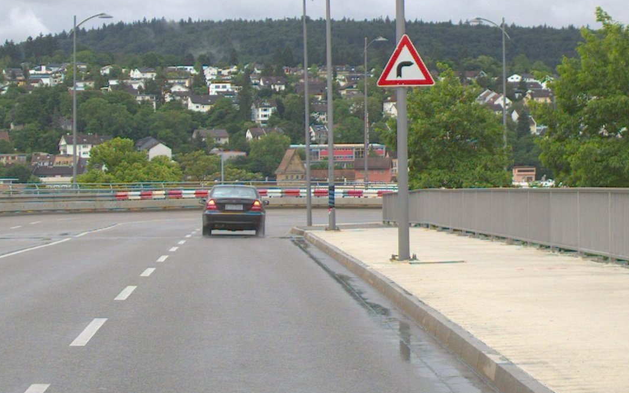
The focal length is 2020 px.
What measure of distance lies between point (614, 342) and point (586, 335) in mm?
554

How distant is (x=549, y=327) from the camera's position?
53.3 ft

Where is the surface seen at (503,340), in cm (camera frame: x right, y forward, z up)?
(142, 1525, -108)

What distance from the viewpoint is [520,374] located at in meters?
13.2

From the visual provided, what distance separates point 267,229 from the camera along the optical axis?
178 feet

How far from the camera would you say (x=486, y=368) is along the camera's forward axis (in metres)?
15.0

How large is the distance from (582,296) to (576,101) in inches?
1378

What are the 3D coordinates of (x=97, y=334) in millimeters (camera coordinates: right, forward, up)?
(-1871, 17387, -1183)

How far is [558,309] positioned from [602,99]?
120 ft

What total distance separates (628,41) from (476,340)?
39.7 meters

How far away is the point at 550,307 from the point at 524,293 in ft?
6.14

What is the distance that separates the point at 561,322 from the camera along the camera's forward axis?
1677 centimetres

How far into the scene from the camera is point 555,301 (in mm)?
19199

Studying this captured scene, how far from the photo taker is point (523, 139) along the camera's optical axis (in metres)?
64.1

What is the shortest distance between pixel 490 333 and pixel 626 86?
3847 centimetres

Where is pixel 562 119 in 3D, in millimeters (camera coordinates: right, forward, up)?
(6749, 55178, 2071)

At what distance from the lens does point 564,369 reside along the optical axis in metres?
13.1

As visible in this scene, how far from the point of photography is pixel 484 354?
1520 centimetres
